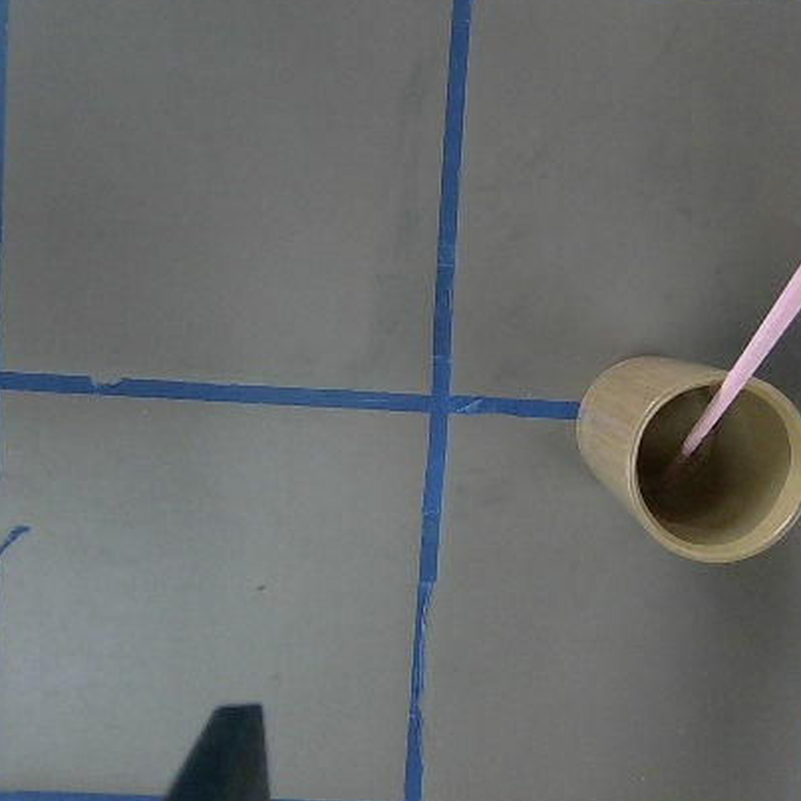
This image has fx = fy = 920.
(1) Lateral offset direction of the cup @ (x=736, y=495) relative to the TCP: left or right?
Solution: I'd say right.
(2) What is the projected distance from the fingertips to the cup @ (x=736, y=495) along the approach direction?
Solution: About 29.3 cm.
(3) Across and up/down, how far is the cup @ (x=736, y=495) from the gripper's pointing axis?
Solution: Move the gripper 11.6 cm to the right and 2.9 cm down.
